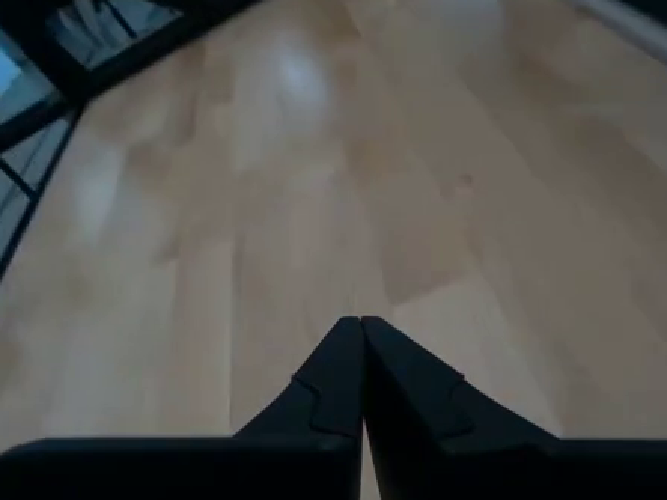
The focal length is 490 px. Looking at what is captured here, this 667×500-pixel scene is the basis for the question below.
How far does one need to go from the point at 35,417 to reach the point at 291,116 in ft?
0.895

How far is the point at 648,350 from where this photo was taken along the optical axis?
0.169 meters

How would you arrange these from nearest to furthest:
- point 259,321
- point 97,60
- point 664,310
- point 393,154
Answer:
1. point 664,310
2. point 259,321
3. point 393,154
4. point 97,60

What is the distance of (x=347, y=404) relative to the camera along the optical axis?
0.217ft

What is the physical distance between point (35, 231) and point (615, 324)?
490 mm

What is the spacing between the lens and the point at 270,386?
0.226 m

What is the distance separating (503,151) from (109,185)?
1.188ft

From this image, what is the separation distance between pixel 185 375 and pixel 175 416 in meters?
0.022

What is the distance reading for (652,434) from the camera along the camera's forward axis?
15.3cm

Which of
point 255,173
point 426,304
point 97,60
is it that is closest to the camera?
point 426,304

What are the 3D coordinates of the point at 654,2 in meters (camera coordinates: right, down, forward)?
(0.148, -0.114, 0.230)

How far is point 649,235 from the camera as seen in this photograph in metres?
0.195

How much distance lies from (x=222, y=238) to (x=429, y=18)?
24.3 cm

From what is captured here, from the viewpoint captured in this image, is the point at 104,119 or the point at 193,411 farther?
the point at 104,119

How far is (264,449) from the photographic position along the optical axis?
0.034m

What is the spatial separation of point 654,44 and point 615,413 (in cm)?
19.6

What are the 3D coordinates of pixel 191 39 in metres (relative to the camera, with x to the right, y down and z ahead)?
(-0.191, -0.282, 0.649)

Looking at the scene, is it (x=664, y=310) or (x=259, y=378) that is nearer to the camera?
(x=664, y=310)

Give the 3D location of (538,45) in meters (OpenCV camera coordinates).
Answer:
(0.127, -0.127, 0.307)

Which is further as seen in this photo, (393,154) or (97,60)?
(97,60)

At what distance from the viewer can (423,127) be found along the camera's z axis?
30.4 centimetres

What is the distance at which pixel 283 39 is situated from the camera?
1.638ft

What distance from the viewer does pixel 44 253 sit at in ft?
1.389
